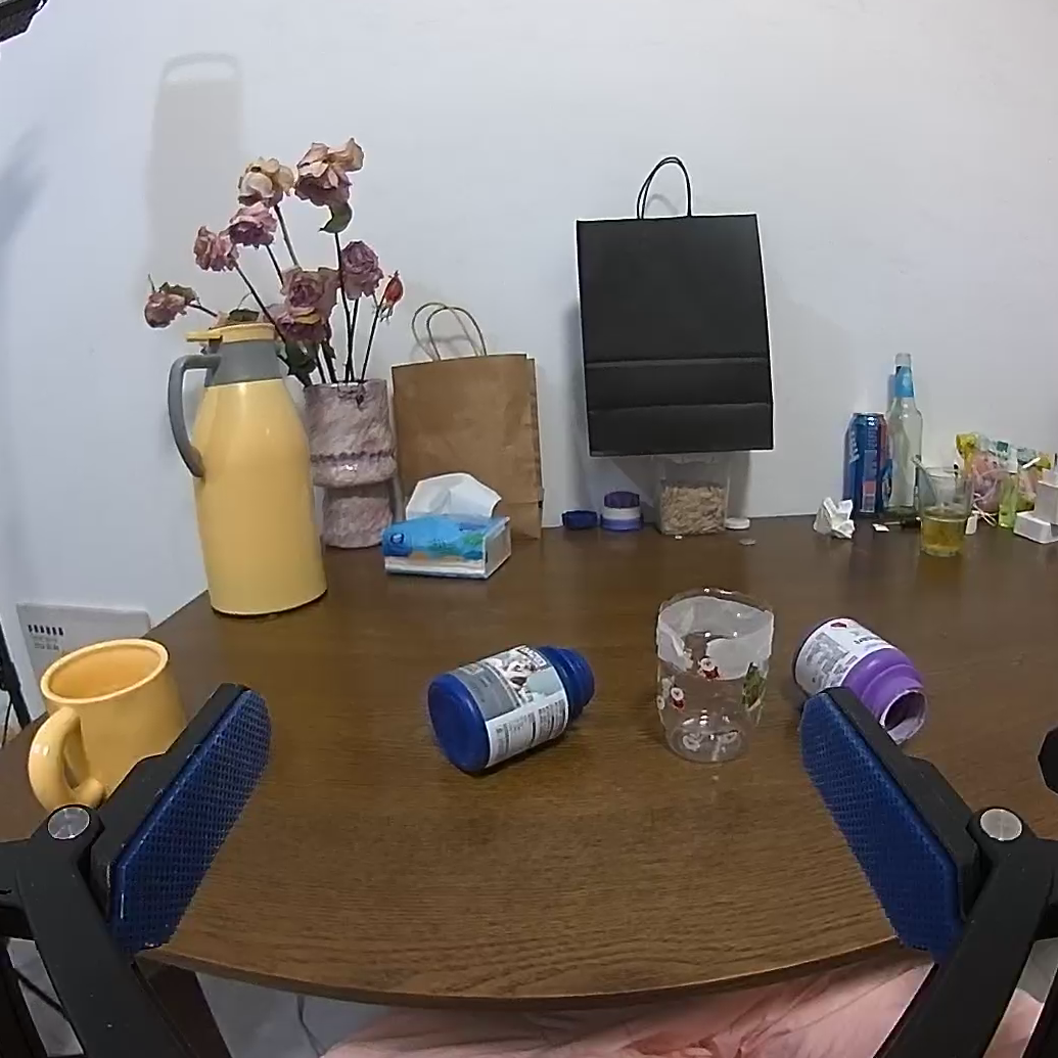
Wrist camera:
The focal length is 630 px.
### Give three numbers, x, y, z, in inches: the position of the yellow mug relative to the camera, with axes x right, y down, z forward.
(-9.5, 4.3, 11.5)

